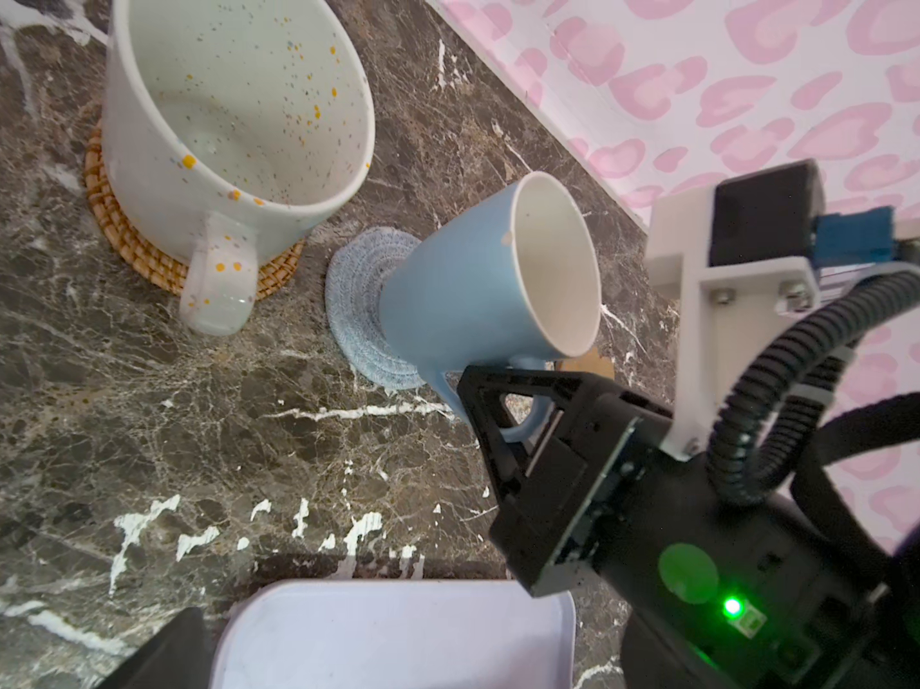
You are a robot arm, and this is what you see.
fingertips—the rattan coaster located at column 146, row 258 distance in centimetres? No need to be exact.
20
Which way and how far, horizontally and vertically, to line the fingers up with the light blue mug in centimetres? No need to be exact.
right by 4; up by 4
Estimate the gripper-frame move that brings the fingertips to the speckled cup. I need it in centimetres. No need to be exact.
left by 8; up by 10; forward by 19
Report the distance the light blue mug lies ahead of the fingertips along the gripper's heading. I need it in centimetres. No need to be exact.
12
